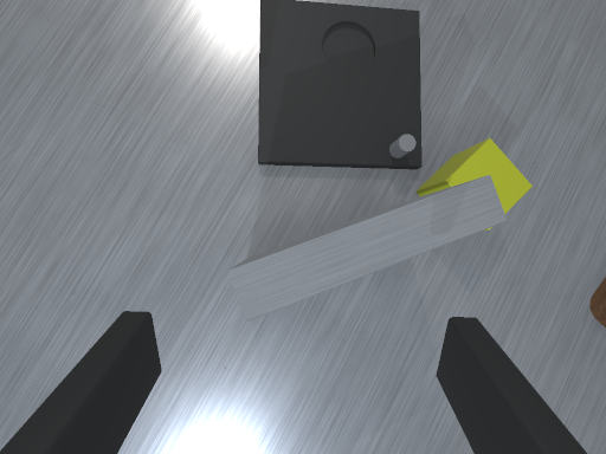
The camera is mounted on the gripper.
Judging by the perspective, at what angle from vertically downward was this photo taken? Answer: 7 deg
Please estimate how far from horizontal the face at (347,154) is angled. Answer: 0 deg
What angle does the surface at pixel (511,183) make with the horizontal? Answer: 0 deg
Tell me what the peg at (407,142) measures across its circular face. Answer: 0.5 inches
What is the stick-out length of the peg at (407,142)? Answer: 0.6 inches
